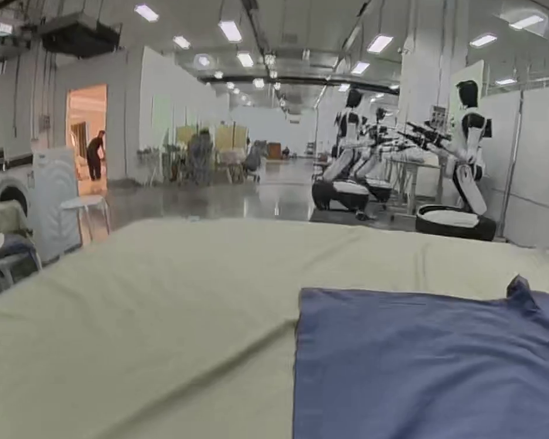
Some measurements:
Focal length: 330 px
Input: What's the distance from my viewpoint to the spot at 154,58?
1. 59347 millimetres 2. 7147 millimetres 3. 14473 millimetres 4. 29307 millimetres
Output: 2
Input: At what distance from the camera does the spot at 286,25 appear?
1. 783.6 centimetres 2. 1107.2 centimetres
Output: 1
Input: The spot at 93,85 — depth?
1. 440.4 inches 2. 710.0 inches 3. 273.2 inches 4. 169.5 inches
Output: 3
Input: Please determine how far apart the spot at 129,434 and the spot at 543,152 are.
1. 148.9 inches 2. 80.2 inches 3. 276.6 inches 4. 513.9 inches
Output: 1
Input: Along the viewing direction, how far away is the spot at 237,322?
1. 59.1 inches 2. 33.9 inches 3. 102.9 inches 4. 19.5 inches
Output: 4
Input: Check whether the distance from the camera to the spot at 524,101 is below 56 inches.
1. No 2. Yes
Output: 1
